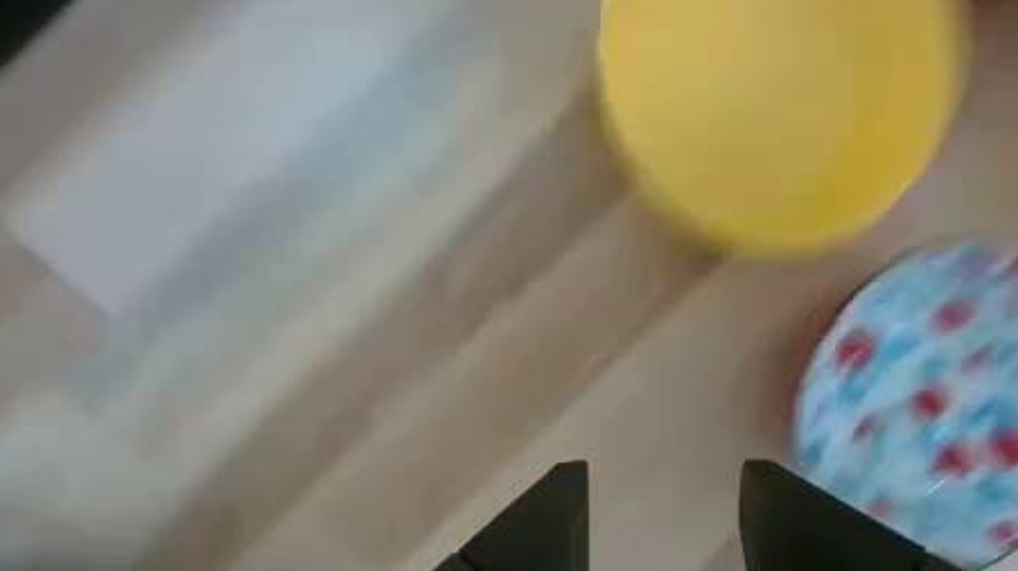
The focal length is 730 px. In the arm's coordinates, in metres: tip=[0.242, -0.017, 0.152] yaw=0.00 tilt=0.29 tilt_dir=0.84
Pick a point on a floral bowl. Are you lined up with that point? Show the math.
Floral bowl: pixel (951, 398)
Spot straight below the gripper: (546, 362)
Error right in the image ≈ 0.143 m
Error up in the image ≈ -0.013 m
Image right, in the arm's axes = (cos(yaw), sin(yaw)) = (cos(0.00), sin(0.00)) = (1.000, 0.000)
Image up, in the arm's axes = (-sin(yaw), cos(yaw)) = (0.000, 1.000)
Move = error right * image right + error up * image up = 0.143 * (1.000, 0.000) + (-0.013) * (0.000, 1.000) = (0.143, -0.013) m
Goal = tip + move = (0.242, -0.017) + (0.143, -0.013) = (0.385, -0.030) m
Distance to move = sqrt(0.143^2 + (-0.013)^2) = 0.144 m
Lined up (within 0.02 m)? 0.144 >= 0.02, so no
